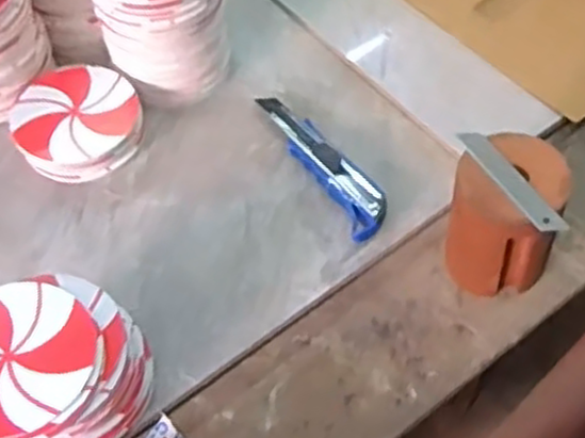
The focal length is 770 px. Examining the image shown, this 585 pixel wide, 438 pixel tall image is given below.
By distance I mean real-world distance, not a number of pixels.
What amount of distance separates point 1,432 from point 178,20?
1.094 ft

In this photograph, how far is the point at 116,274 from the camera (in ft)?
1.98

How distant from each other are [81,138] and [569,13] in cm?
44.9

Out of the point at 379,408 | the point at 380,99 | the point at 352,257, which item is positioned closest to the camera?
the point at 379,408

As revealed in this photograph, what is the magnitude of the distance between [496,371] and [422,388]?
2.348ft

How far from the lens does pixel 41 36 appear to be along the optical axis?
69.0 centimetres

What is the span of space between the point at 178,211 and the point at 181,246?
3.4cm

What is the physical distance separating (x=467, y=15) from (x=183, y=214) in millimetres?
329

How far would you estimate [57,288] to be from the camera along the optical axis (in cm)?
49.6

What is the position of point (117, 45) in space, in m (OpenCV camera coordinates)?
(-0.139, -0.137, 0.654)

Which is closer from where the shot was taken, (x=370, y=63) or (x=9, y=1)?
(x=9, y=1)

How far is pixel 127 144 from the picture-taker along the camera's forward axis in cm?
65.2

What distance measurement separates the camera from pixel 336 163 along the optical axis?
2.063 feet

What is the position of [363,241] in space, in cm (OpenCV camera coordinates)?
(5.6, 1.8, 59.2)

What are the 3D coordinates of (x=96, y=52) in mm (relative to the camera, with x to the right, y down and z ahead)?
(-172, -145, 725)

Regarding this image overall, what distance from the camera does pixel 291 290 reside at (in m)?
0.58

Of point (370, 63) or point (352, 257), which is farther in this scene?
point (370, 63)

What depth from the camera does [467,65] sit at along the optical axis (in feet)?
2.29

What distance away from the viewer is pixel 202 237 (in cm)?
61.5

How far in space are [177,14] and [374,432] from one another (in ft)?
1.14

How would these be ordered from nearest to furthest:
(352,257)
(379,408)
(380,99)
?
(379,408), (352,257), (380,99)

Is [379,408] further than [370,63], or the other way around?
[370,63]

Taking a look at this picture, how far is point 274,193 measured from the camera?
0.63 m
